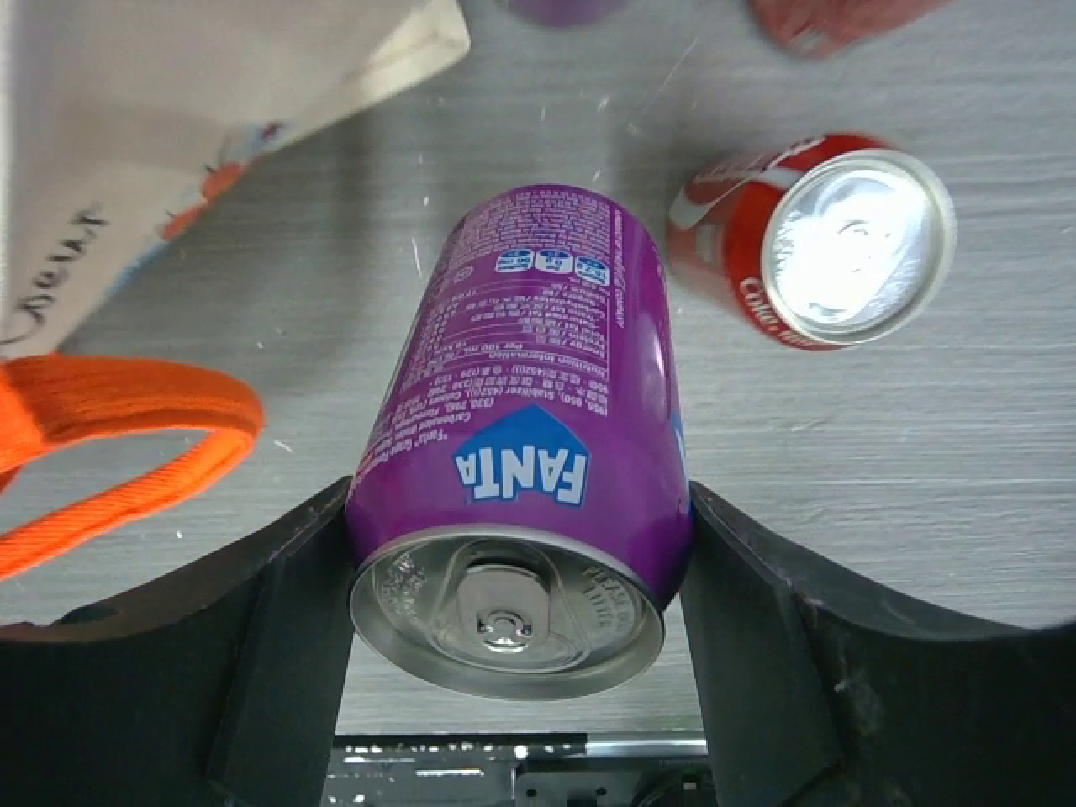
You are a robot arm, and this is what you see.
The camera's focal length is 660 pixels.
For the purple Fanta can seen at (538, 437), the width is 6 centimeters.
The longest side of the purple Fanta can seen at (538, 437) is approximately 11 centimeters.
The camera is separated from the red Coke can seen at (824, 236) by 18 centimeters.
